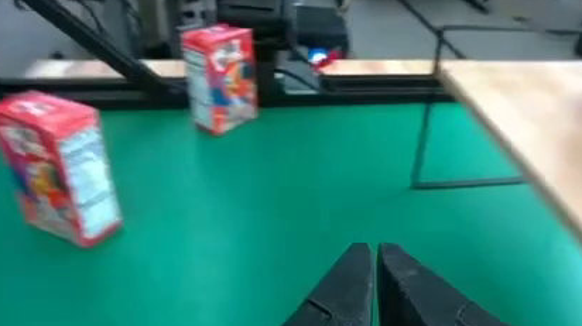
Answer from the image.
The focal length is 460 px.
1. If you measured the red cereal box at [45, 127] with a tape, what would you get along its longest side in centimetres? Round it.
14
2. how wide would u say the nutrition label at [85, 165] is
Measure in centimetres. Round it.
3
